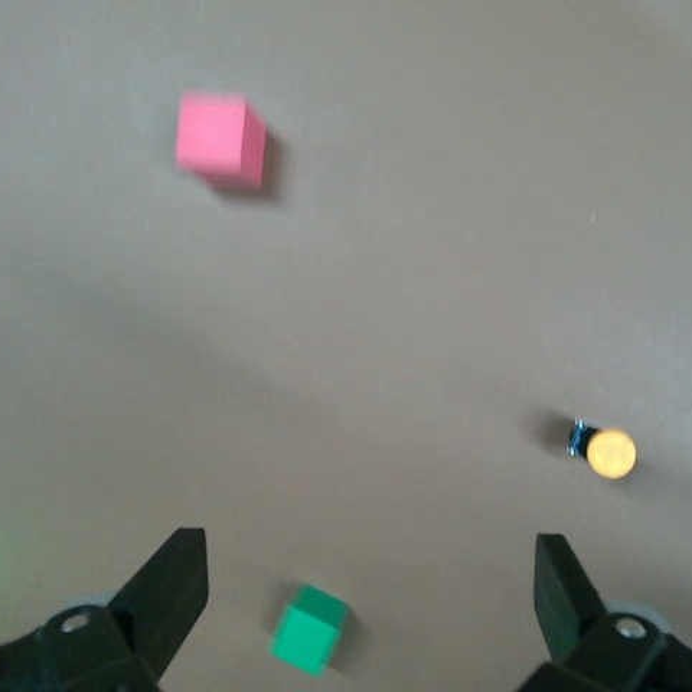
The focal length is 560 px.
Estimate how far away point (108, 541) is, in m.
0.560
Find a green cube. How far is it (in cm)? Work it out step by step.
Pixel: (309, 629)
Edge pixels: (282, 615), (336, 642)
Size in pixels = √((336 − 282)² + (642 − 615)²) = 60 px
True size ≈ 5.4 cm
Distance = focal length × true size / size in pixels = 560 × 5.4 / 60 = 50.4 cm
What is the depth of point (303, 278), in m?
0.542
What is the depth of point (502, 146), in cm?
52.8
